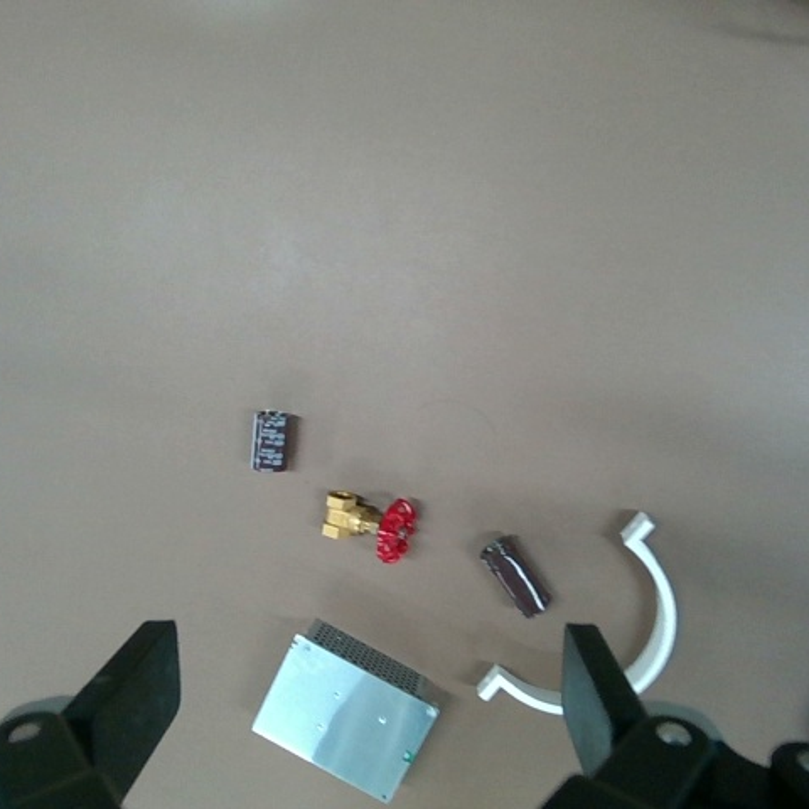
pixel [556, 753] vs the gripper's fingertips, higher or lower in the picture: lower
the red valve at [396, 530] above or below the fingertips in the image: above
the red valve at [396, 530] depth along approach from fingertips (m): 0.337
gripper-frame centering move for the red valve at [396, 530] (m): 0.002 to the left, 0.059 down
